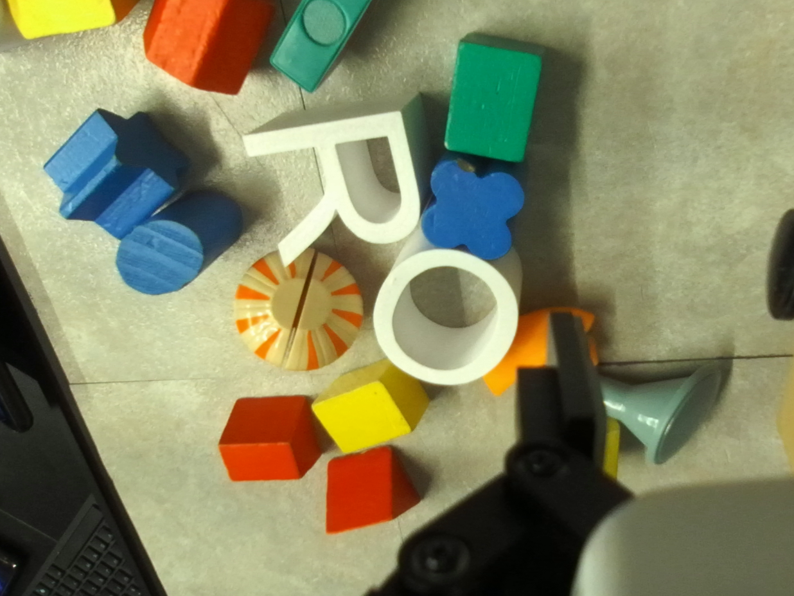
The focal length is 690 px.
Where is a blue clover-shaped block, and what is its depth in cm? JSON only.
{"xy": [474, 208], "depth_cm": 26.9}
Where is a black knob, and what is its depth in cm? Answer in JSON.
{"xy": [793, 263], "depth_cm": 18.3}
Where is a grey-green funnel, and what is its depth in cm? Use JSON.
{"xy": [670, 411], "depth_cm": 30.4}
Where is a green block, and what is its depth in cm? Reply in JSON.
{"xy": [494, 98], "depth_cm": 25.5}
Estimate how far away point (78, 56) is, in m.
0.296
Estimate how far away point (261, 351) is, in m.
0.303
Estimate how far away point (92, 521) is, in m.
0.678
